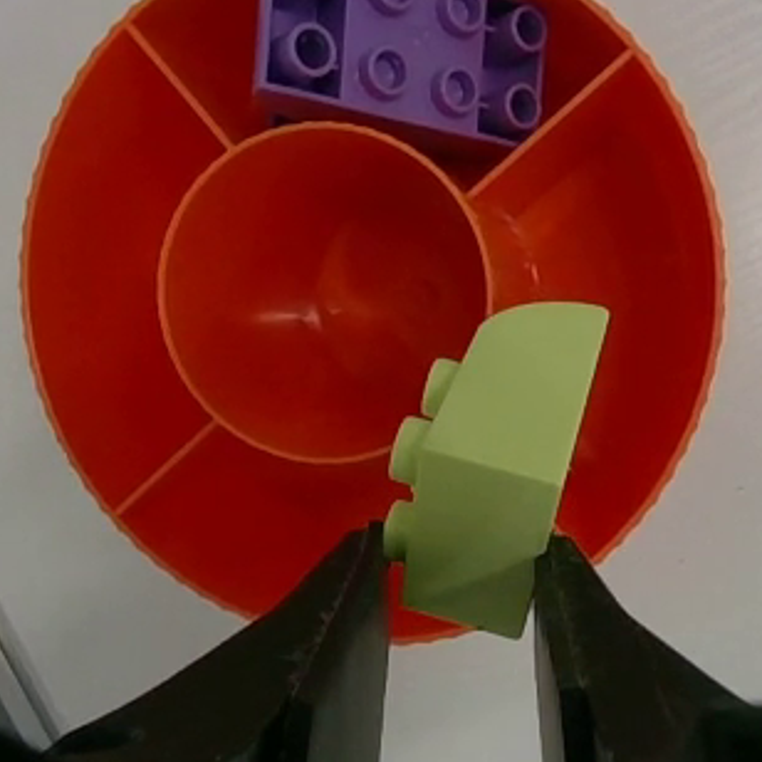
From the camera's view, relative to the yellow-green lego @ (483, 463), the orange bowl @ (236, 322) is on the left.
Vertical direction in the photo, the yellow-green lego @ (483, 463) to the orange bowl @ (236, 322): up.
Compared with the orange bowl @ (236, 322), the yellow-green lego @ (483, 463) is, in distance from the camera, closer.
